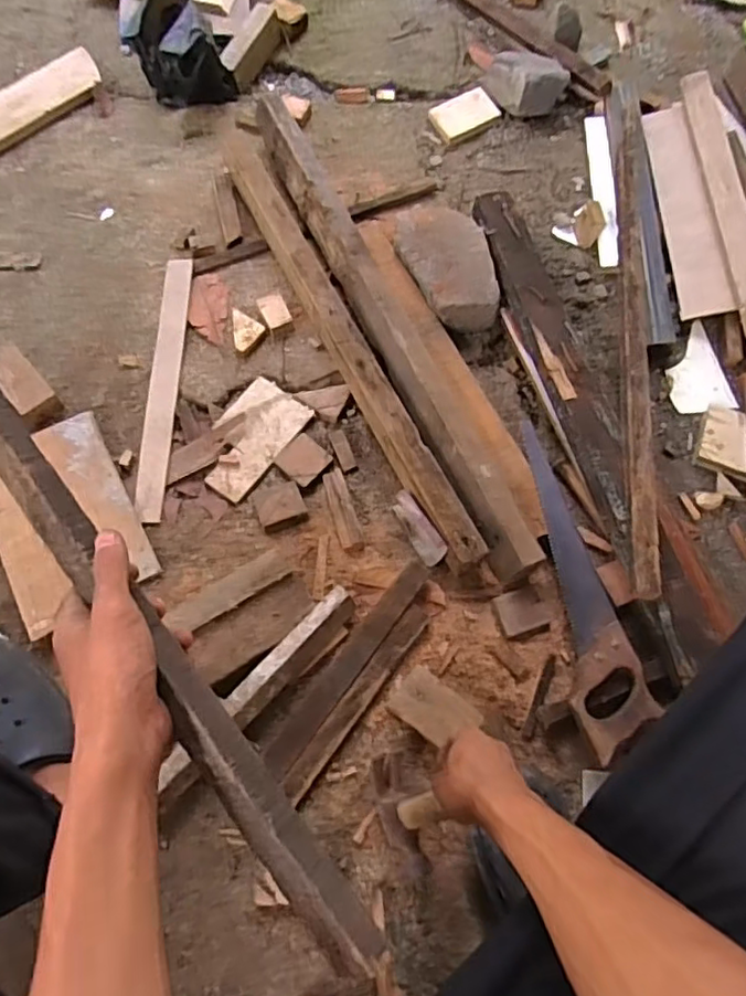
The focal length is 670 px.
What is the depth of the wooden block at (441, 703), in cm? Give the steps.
Opposite edges: (410, 671), (480, 727)
Actual size ≈ 10.3 cm
Apparent size = √((480 − 410)² + (727 − 671)²) = 90 px
Distance = focal length × actual size ÷ apparent size = 670 × 10.3 ÷ 90 = 76.7 cm
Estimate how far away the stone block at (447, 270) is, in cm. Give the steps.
Opposite edges: (414, 207), (490, 329)
Actual size ≈ 21.9 cm
Apparent size = √((490 − 414)² + (329 − 207)²) = 144 px
Distance = focal length × actual size ÷ apparent size = 670 × 21.9 ÷ 144 = 101.9 cm
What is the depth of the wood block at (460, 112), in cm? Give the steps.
Opposite edges: (435, 132), (493, 102)
Actual size ≈ 12.2 cm
Apparent size = √((493 − 435)² + (132 − 102)²) = 65 px
Distance = focal length × actual size ÷ apparent size = 670 × 12.2 ÷ 65 = 125.8 cm
